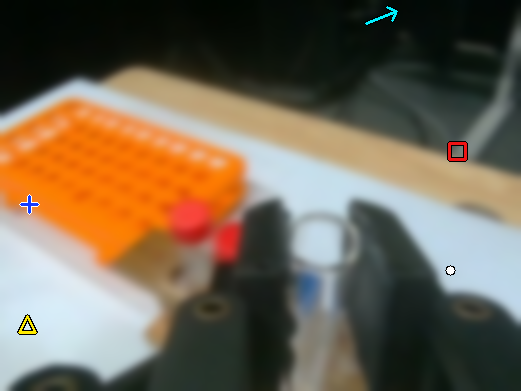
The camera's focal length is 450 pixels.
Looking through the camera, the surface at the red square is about 144 cm away.
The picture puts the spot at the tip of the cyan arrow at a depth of 198 cm.
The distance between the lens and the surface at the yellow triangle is 33 cm.
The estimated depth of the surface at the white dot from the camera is 33 cm.
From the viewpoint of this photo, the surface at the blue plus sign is 40 cm away.
